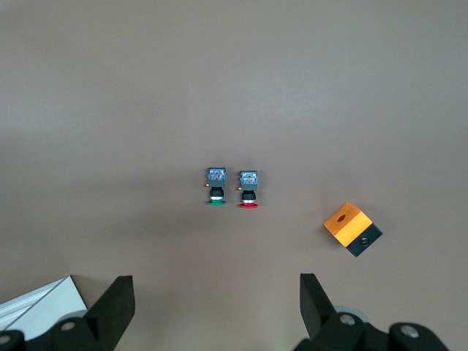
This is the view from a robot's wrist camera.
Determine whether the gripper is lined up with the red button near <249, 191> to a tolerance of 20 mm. no
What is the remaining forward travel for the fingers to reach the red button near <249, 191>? 42.7 cm
